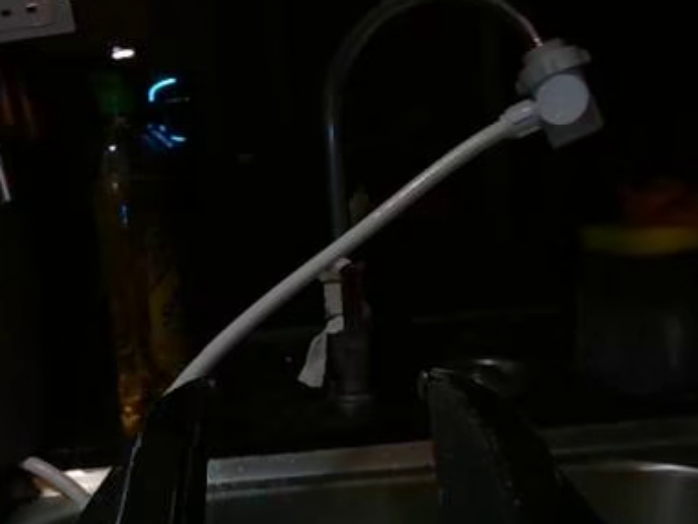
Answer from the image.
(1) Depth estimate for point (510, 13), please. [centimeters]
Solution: roughly 49.1 cm
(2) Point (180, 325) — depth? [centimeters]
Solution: roughly 56.4 cm
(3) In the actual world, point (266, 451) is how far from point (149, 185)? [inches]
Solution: roughly 8.4 in
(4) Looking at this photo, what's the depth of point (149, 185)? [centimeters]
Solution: roughly 53.5 cm
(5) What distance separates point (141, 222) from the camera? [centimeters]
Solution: roughly 53.1 cm
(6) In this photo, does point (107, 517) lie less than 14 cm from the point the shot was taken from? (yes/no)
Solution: yes
